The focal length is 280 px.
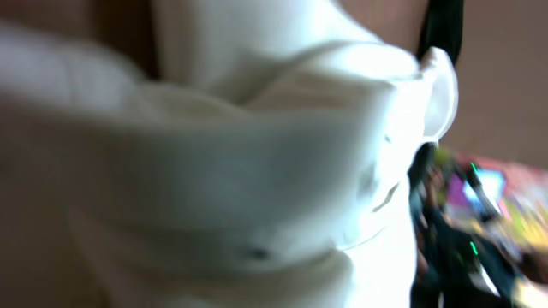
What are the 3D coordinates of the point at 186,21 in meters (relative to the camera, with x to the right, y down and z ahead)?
(-0.018, -0.028, 0.058)

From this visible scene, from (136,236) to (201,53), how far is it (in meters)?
0.04

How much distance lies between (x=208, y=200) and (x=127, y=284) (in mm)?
23

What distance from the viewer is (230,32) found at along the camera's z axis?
6.6 centimetres

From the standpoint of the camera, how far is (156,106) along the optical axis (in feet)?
0.17

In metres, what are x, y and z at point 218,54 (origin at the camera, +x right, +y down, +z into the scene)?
(-0.013, -0.024, 0.065)

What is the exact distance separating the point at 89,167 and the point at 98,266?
20 mm

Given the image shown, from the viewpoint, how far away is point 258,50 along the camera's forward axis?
75 millimetres

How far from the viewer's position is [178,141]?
5.4 centimetres

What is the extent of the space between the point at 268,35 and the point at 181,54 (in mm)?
28

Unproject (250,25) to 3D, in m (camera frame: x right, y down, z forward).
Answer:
(-0.006, -0.033, 0.071)

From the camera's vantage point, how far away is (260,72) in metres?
0.08

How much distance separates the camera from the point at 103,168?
0.158 ft

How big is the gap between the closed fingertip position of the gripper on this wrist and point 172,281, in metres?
0.04

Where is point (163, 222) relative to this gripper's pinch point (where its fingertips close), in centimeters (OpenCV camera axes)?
(-2.1, -2.0, -4.0)

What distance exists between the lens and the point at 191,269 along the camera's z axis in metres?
0.06

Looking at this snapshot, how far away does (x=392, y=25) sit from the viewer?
0.697 feet

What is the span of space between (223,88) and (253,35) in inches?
0.66

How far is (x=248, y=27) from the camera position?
7.1 cm
